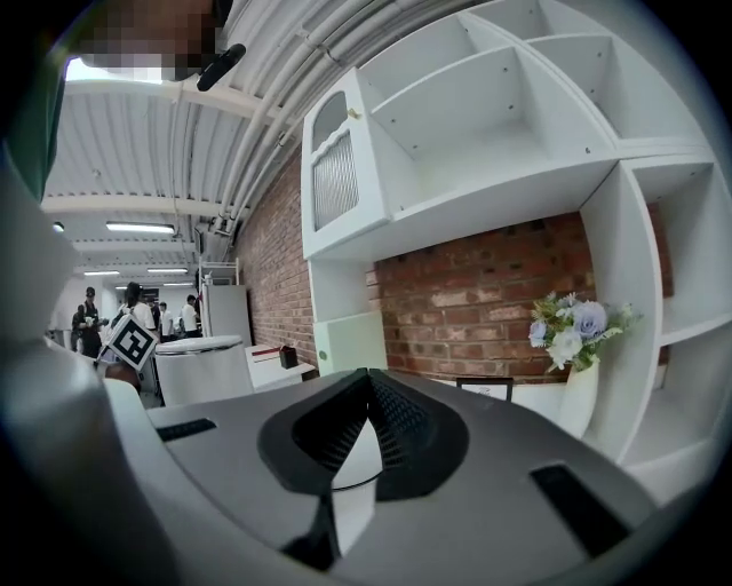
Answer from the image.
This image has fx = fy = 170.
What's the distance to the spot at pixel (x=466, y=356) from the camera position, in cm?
50.8 cm
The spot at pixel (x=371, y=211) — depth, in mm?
324 mm
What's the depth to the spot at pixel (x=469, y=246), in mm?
495 mm
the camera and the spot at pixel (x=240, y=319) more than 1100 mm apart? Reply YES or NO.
YES
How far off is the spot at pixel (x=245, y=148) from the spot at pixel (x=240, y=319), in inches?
77.2 in
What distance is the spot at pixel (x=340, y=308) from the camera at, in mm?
562 mm
